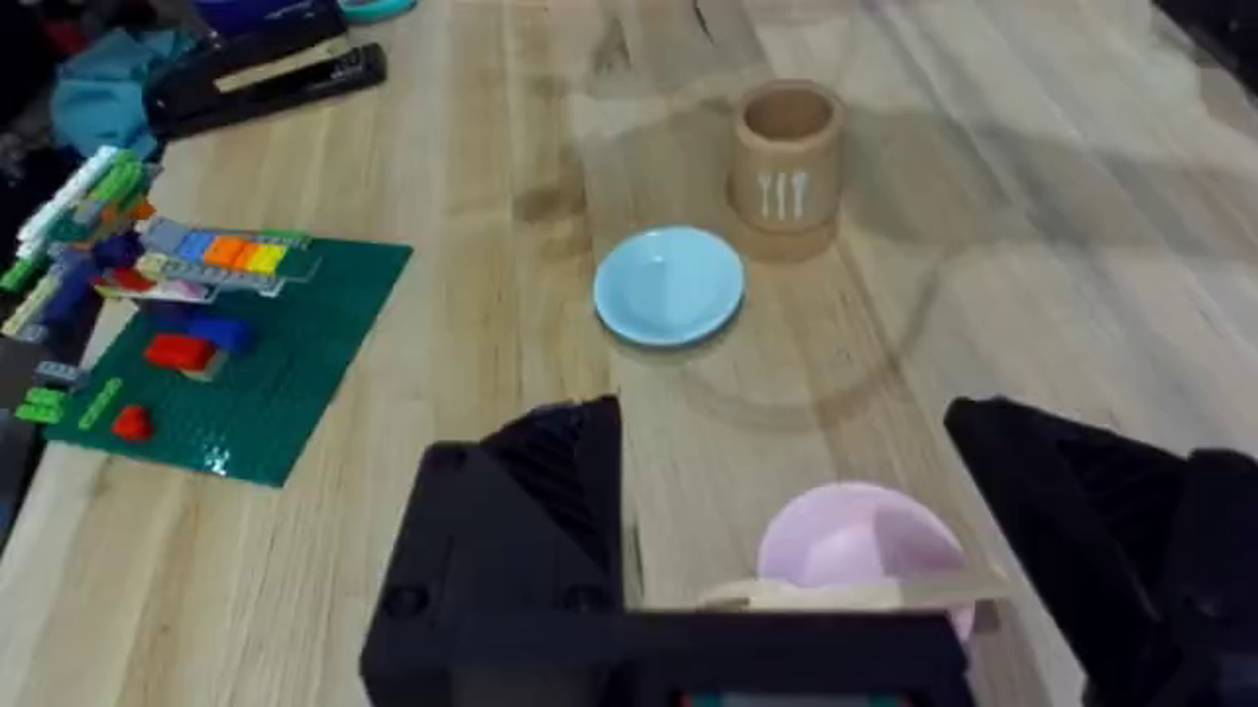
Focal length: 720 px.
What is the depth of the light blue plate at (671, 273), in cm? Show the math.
Real size ≈ 7.9 cm
Opposite edges: (594, 285), (743, 285)
Size in the image = 743 - 594 = 149 px
Distance = focal length · real size / size in the image = 720 · 7.9 / 149 = 38.2 cm
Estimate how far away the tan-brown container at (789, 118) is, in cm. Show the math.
Real size ≈ 7.8 cm
Opposite edges: (782, 231), (789, 82)
Size in the image = √((789 - 782)² + (231 - 82)²) = 149 px
Distance = focal length · real size / size in the image = 720 · 7.8 / 149 = 37.7 cm
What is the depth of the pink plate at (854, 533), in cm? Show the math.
Real size ≈ 7.1 cm
Opposite edges: (763, 538), (948, 528)
Size in the image = √((948 - 763)² + (538 - 528)²) = 185 px
Distance = focal length · real size / size in the image = 720 · 7.1 / 185 = 27.6 cm
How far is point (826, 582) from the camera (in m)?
0.28
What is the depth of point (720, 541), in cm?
30.3
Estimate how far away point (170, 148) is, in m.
0.55
